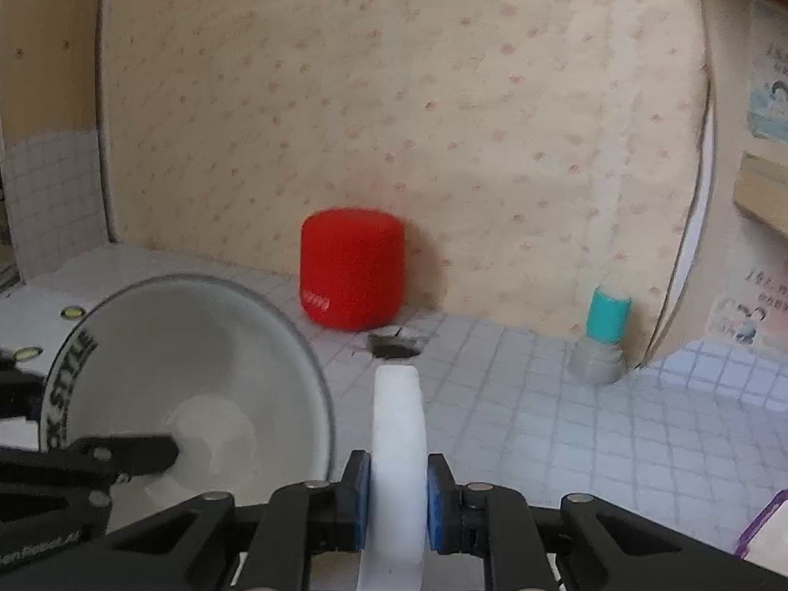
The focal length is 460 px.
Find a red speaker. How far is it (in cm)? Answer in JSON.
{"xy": [350, 249], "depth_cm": 31.5}
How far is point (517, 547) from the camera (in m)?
0.070
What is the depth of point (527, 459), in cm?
24.0
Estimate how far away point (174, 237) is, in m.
0.469
